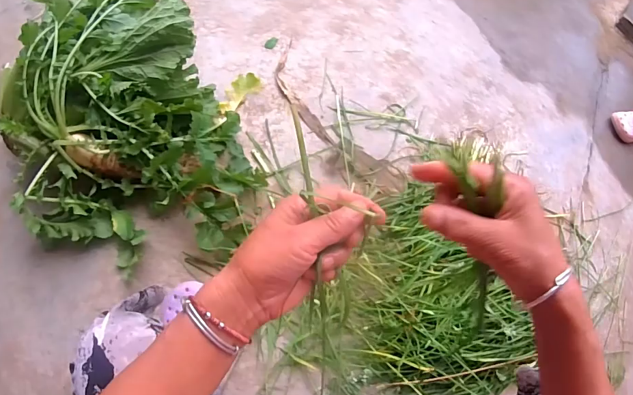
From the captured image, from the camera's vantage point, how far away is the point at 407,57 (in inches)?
39.36

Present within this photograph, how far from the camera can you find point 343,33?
3.355 ft

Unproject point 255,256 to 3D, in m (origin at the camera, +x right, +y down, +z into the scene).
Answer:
(-0.042, 0.041, 0.289)

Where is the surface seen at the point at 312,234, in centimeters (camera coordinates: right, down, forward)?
(-0.3, 2.6, 29.7)

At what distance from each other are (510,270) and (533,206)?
47mm

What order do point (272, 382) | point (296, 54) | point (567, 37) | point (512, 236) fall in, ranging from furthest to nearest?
point (567, 37)
point (296, 54)
point (272, 382)
point (512, 236)

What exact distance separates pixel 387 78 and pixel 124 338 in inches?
32.91

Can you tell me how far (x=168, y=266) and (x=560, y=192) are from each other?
915 mm

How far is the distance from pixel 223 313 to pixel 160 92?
2.099 feet

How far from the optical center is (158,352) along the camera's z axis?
27.7 centimetres

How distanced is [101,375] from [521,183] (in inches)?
14.19

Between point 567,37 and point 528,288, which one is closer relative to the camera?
point 528,288

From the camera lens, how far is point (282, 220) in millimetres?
310

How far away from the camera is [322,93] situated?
37.15 inches

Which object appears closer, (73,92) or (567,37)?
(73,92)

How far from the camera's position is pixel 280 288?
11.66 inches

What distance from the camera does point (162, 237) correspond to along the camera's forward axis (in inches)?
31.24

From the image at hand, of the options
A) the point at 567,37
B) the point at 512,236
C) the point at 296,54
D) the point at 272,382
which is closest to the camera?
the point at 512,236

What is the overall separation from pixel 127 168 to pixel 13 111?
0.288 metres

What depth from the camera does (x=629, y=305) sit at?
84.3cm

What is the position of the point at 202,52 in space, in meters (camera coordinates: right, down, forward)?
(-0.279, -0.379, 1.004)

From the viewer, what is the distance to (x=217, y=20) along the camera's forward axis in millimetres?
1046
